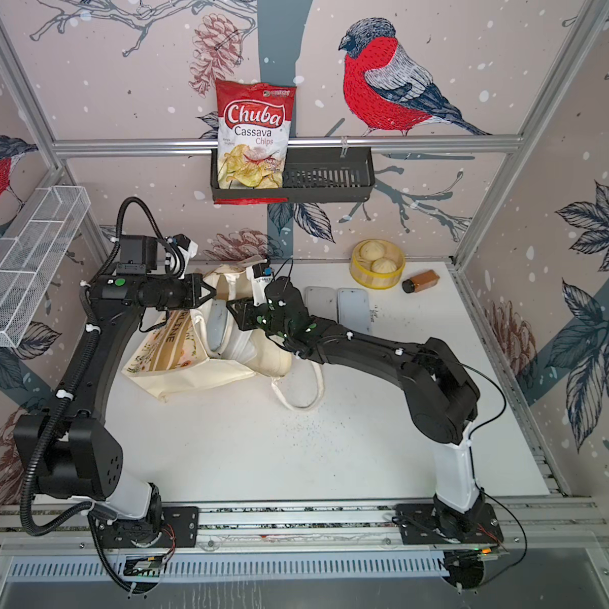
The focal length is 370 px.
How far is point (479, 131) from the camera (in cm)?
94.9
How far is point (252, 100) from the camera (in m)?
0.832
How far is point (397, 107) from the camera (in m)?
0.914
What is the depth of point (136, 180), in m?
1.042
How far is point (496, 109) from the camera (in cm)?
90.0
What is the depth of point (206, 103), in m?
0.893
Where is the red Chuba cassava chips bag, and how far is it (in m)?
(256, 120), 0.844 m
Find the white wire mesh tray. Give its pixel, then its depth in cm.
(0, 316), 70.7 cm
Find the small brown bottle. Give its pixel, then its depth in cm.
(429, 279), 114.0 cm
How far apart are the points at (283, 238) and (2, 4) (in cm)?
85.7
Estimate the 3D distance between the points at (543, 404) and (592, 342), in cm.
22.7
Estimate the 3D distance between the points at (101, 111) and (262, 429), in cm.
86.6
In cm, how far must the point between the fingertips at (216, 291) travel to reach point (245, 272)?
7.7
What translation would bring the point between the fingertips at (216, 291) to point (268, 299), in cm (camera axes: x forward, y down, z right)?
-9.3, 1.6, 11.0
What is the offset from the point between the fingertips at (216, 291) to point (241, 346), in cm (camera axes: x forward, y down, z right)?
11.6, 13.6, 4.5
